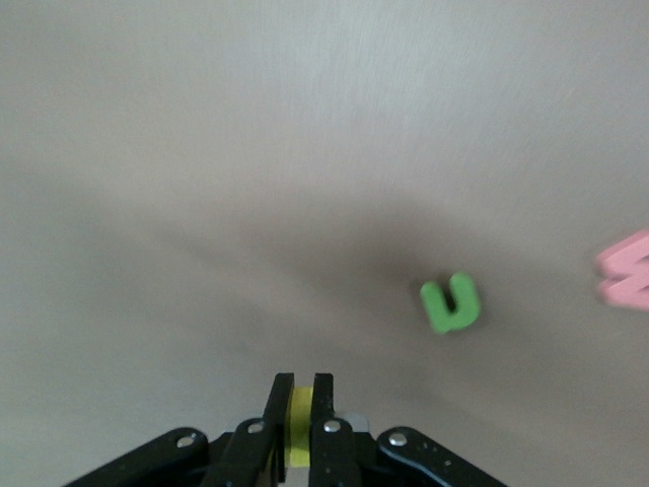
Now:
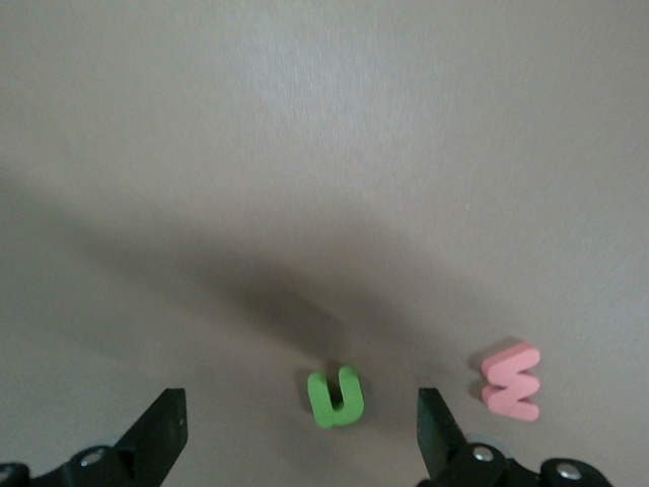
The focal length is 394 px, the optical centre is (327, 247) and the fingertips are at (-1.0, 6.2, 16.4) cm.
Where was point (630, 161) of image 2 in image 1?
out of view
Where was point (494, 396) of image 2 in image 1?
[614, 287]
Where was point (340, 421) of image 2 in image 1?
[457, 325]
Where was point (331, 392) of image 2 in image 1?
[446, 298]
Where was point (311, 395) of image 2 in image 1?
[427, 304]
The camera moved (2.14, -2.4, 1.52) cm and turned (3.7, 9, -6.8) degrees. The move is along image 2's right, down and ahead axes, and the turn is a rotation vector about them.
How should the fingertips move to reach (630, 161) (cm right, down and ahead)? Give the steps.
Same point in image 1: out of view, so can't triangulate
Estimated depth ≈ 16.5 cm
Right of the camera = (x − centre x) × depth / focal length = (630 − 327) × 16.5 / 394 = 12.7 cm
Down from the camera = (y − centre y) × depth / focal length = (161 − 247) × 16.5 / 394 = -3.6 cm
From the fingertips = (right, down, depth) − fingertips = (12.7, -3.6, 16.5) − (-1.0, 6.2, 16.4) = (13.7, -9.8, 0.1) cm
Between the fingers? no
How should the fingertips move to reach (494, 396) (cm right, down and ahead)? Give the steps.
Same point in image 1: (614, 287)
Lens distortion: small
With the camera's turn undone = (614, 287) rotated by (-3.7, -9, 6.8) degrees = (524, 336)
Disparity in y = 336 − 396 = -60 px
Pixels from centre = 336 − 247 = 89 px
Depth = (focal length × move down − pixels from centre × move ahead) / disparity = (394 × (-2.4) − 89 × 1.52) / (-60) = (-945.6 − 135.28) / (-60) = -1080.88 / (-60) = 18.0 cm
Right of the camera = (x − centre x) × depth / focal length = (494 − 327) × 18.0 / 394 = 7.6 cm
Down from the camera = (y − centre y) × depth / focal length = (396 − 247) × 18.0 / 394 = 6.8 cm
From the fingertips = (right, down, depth) − fingertips = (7.6, 6.8, 18.0) − (-1.0, 6.2, 16.4) = (8.6, 0.6, 1.6) cm
Between the fingers? no
